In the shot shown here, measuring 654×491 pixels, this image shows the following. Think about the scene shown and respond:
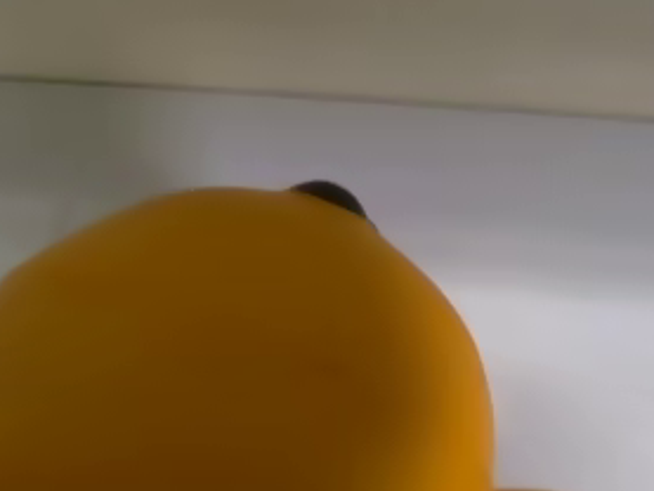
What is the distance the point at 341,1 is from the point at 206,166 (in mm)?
62

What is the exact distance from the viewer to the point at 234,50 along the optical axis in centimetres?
22.9

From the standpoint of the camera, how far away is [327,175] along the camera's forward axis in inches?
8.89

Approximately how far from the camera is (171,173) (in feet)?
0.755

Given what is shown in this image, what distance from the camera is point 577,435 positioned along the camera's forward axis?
7.27 inches

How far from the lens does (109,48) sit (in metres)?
0.235

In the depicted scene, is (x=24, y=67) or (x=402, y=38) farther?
(x=24, y=67)

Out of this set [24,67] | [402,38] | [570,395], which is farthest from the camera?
[24,67]

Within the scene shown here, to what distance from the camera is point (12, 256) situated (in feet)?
0.714

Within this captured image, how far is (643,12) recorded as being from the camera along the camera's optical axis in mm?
200

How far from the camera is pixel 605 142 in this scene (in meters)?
0.228

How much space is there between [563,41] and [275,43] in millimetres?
79

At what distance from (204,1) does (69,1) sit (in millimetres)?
41

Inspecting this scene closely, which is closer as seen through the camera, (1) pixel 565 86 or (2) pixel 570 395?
(2) pixel 570 395

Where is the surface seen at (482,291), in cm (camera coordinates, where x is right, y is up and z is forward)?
(4.1, -1.2, 20.5)

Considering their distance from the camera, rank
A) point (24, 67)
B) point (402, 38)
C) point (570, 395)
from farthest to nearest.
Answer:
1. point (24, 67)
2. point (402, 38)
3. point (570, 395)

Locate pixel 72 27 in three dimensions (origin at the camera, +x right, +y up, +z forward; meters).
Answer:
(-0.077, 0.066, 0.229)

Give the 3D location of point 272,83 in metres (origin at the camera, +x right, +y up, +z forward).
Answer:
(-0.017, 0.050, 0.238)

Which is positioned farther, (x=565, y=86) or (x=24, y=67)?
(x=24, y=67)

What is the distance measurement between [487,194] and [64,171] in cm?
12.7

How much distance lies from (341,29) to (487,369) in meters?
0.101

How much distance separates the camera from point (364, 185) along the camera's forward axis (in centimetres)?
22.4

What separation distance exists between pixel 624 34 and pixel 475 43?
37mm
